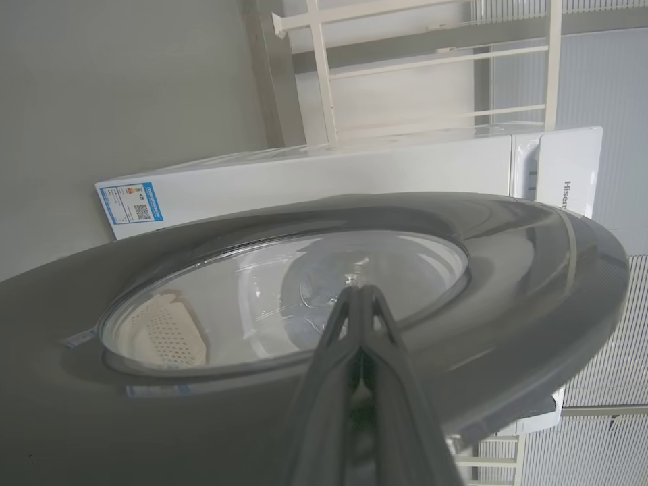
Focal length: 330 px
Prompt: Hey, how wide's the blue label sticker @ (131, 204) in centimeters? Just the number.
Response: 6.9

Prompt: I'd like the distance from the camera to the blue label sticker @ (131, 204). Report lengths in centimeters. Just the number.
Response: 56.5

